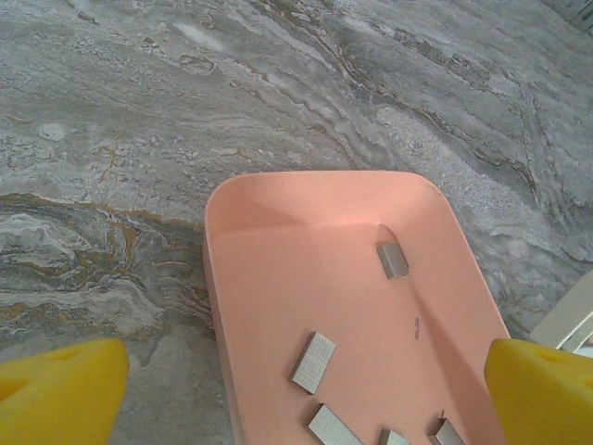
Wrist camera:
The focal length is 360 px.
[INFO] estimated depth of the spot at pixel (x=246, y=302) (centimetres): 17.0
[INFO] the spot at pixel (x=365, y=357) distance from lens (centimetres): 18.3
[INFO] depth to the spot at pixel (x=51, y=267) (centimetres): 14.6
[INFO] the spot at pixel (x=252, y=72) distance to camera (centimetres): 24.1
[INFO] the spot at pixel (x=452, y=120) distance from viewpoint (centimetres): 31.5
